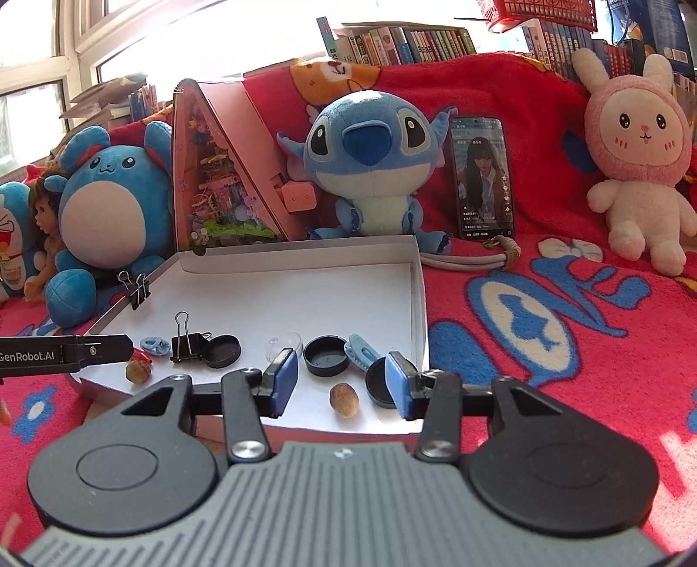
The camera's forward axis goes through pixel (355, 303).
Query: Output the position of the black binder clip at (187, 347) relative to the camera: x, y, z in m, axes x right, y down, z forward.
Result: (-0.130, 0.057, 0.242)
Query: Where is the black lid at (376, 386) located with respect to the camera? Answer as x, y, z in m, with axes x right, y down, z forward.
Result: (0.020, 0.069, 0.200)
